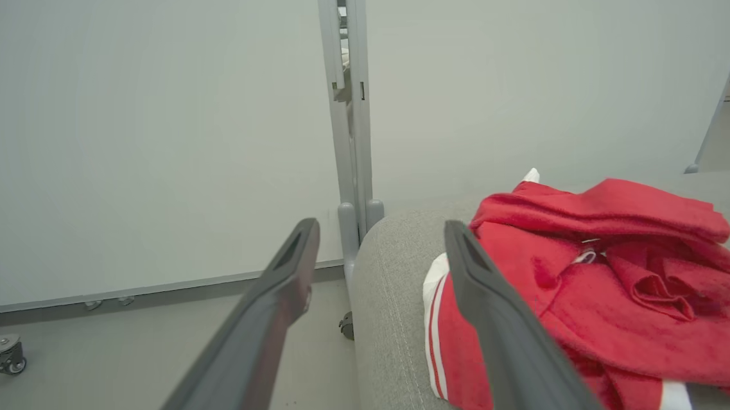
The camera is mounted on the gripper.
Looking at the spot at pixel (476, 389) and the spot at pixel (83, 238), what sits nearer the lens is the spot at pixel (476, 389).
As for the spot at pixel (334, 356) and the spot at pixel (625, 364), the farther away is the spot at pixel (334, 356).
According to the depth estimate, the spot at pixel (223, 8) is 21.2 inches from the camera.
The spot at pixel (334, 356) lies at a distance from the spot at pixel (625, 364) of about 22.1 inches.
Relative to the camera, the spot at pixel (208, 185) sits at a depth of 26.4 inches.
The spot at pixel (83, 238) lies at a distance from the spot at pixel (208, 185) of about 12.0 inches.
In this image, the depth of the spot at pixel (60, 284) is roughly 28.3 inches.
